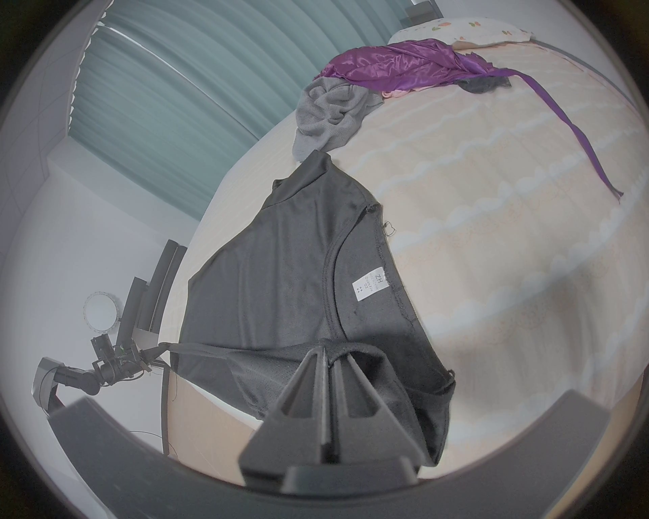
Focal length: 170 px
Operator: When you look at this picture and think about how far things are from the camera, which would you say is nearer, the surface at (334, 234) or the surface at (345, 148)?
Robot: surface at (334, 234)
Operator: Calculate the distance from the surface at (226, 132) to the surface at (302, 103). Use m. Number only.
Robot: 1.629
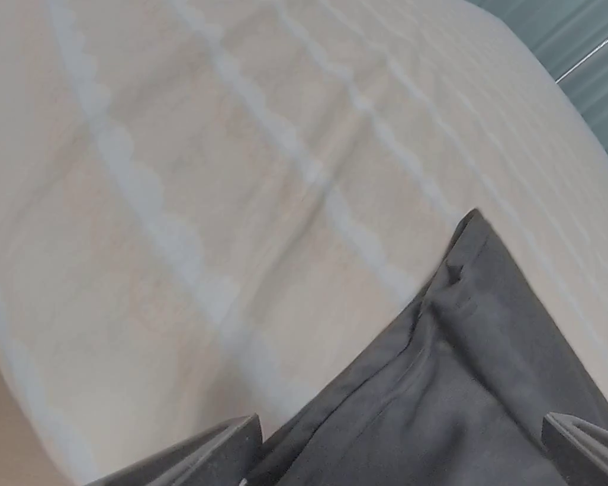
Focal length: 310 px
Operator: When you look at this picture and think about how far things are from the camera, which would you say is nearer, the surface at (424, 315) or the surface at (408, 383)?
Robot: surface at (408, 383)
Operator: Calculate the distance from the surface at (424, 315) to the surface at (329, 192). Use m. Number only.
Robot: 0.080
